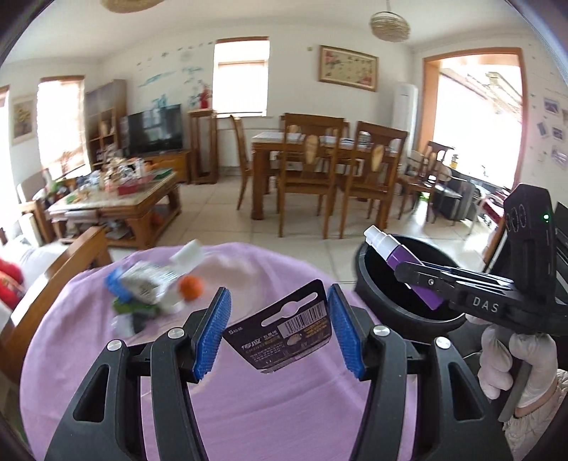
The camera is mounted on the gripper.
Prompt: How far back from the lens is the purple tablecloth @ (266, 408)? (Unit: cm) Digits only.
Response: 17.2

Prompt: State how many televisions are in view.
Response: There is one television in view.

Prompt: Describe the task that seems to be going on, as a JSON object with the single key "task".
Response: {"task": "clearing items off a cloth-covered table, apparently into a nearby bin"}

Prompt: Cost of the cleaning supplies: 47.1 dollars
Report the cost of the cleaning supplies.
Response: The cleaning supplies cost 47.1 dollars.

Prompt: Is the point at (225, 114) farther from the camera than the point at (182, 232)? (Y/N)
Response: Y

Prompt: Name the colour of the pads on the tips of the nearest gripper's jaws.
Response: Blue

